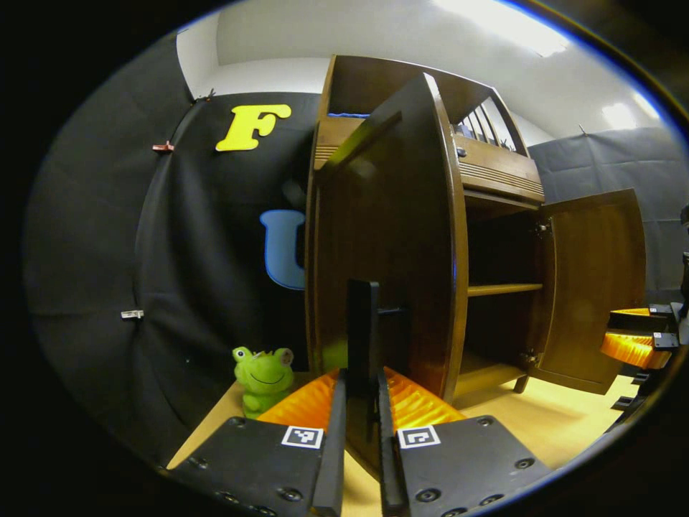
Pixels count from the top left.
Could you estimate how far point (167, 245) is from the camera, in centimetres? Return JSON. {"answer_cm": 62.8}
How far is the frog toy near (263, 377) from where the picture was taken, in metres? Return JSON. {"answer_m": 0.380}
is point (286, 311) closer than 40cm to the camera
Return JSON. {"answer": false}
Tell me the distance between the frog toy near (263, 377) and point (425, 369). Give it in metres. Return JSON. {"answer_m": 0.381}
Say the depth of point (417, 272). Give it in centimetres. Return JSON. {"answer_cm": 14.4}
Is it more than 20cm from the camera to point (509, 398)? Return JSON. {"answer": true}
